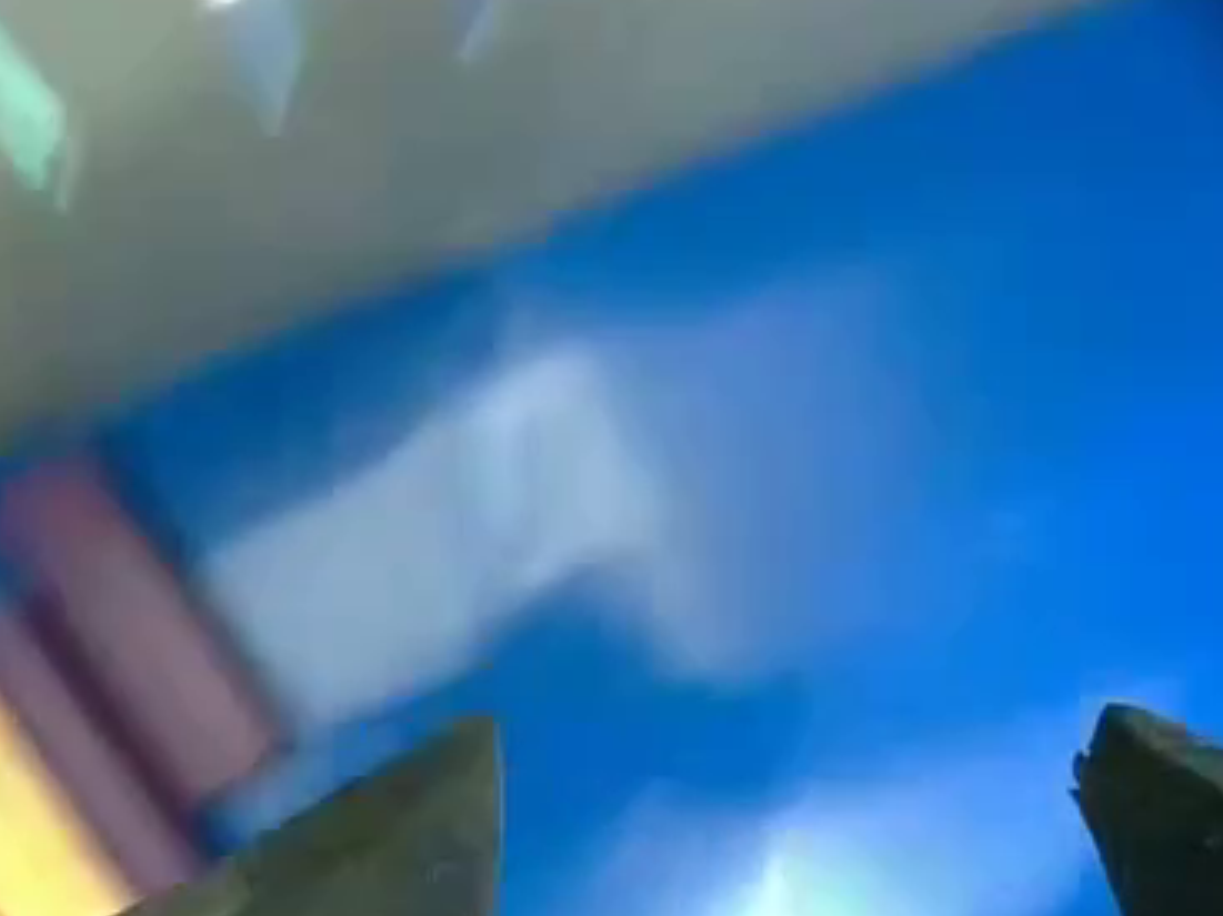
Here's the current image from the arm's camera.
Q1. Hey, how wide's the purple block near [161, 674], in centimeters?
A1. About 2.6 cm.

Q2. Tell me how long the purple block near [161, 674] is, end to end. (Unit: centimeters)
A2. Probably 7.5 cm.

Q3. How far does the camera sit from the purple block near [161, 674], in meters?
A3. Estimated at 0.220 m.

